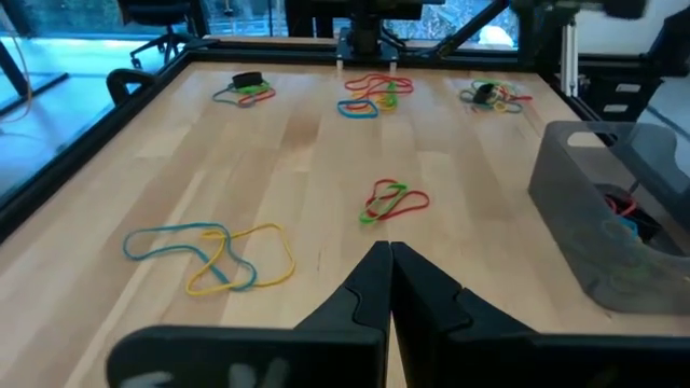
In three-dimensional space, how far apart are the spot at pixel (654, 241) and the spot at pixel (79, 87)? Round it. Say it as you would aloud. three hundred sixty-five centimetres
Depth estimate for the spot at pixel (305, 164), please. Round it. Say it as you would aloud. forty-five centimetres
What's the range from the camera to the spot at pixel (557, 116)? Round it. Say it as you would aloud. fifty-seven centimetres
